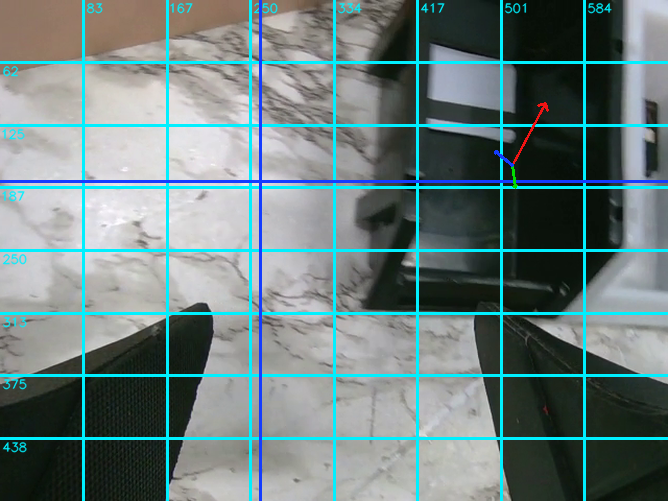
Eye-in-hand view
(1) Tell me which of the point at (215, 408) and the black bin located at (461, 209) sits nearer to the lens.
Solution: point at (215, 408)
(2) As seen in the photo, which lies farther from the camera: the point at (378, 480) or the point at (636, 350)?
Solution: point at (636, 350)
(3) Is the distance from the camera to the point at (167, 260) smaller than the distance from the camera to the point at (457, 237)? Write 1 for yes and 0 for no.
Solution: 1
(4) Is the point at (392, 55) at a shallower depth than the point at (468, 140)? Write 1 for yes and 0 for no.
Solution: 1
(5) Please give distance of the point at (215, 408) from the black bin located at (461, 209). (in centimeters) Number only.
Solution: 18.5
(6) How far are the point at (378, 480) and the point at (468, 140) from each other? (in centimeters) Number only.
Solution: 21.5
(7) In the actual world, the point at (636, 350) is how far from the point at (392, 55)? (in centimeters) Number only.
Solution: 26.3
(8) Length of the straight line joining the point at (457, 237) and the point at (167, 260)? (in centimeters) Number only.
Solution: 17.0
